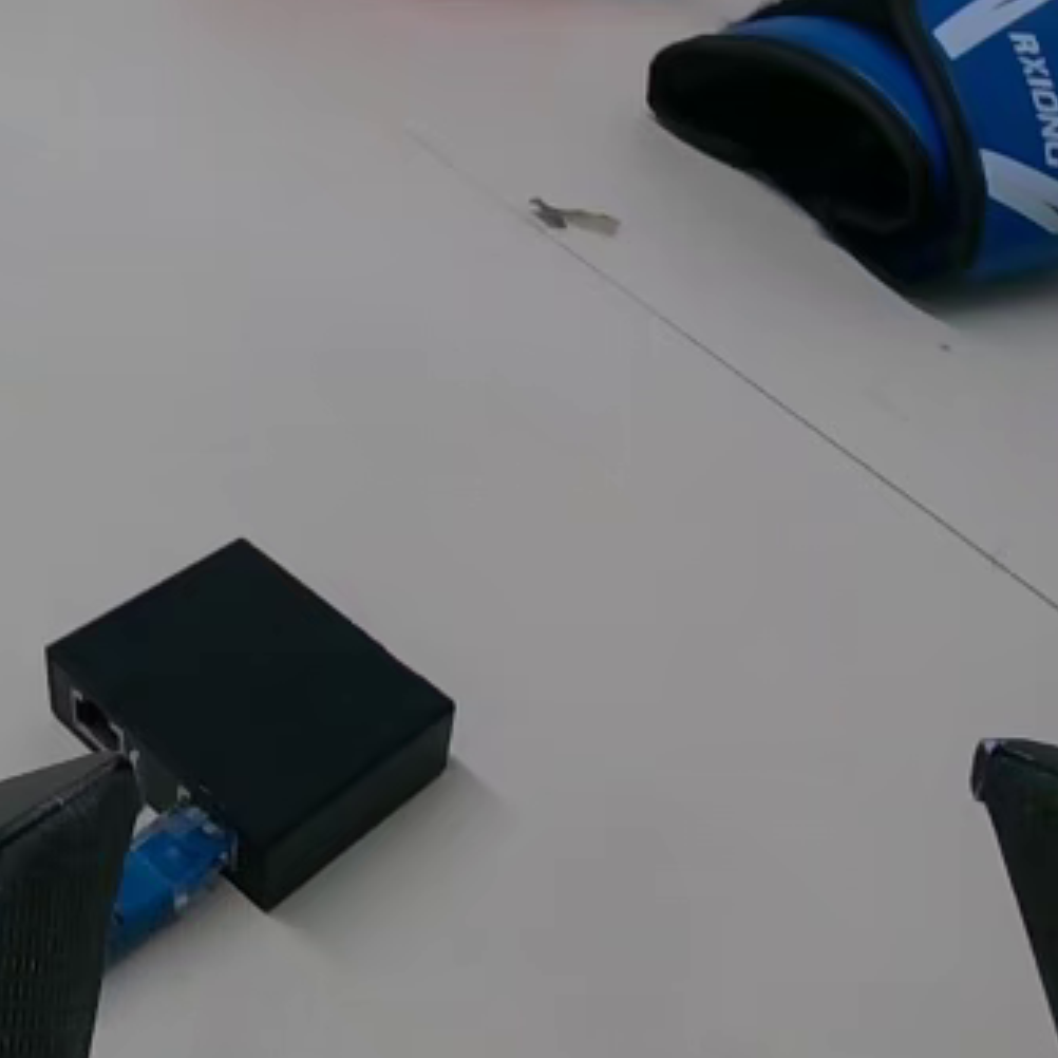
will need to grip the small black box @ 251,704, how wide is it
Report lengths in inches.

Approximately 2.2 inches.

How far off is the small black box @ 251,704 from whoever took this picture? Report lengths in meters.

Somewhere near 0.203 meters.

